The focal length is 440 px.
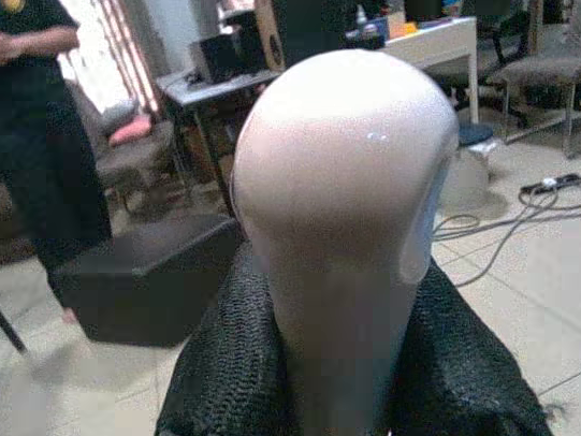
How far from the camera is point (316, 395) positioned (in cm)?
6.5

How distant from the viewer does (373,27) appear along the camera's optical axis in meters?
1.484

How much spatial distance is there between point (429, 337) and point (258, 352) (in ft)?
0.081

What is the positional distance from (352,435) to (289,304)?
0.107 ft

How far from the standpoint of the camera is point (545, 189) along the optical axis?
1.535 metres

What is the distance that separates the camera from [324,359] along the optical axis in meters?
0.060

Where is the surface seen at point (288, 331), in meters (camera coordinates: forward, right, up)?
(0.059, 0.000, -0.015)

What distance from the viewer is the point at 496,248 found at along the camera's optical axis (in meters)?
1.320

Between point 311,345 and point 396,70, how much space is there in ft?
0.135

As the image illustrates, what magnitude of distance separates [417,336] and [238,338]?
0.027 meters

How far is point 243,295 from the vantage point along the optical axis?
0.067m

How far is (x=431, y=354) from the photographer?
0.062 m

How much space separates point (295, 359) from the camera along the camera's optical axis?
6.1cm

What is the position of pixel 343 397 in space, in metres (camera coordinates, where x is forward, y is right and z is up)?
(0.065, 0.008, -0.027)

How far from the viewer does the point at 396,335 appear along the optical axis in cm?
6.1

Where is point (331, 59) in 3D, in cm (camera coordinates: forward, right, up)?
(6.9, 0.6, 2.5)
